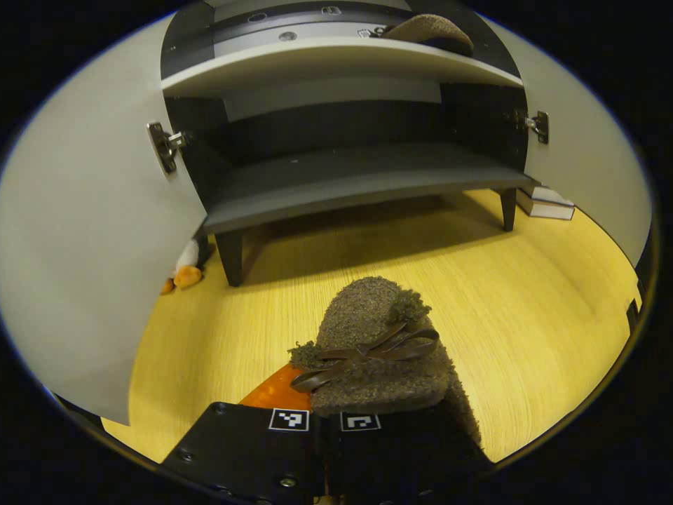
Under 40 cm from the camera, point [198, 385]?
yes
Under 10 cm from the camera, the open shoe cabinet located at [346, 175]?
no
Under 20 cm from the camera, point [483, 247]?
no
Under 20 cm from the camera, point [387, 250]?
no
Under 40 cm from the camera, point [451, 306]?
yes
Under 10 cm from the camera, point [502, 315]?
no
